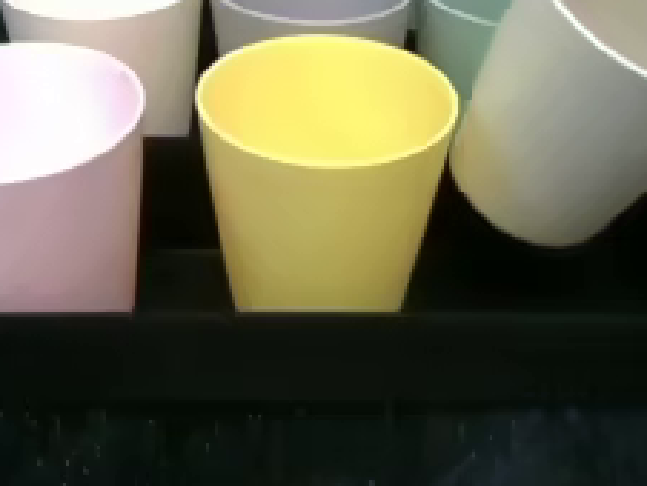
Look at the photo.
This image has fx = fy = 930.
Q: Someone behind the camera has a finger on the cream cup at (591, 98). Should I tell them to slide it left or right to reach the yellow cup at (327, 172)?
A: left
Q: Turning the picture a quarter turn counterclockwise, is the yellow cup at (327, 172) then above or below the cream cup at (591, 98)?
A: below
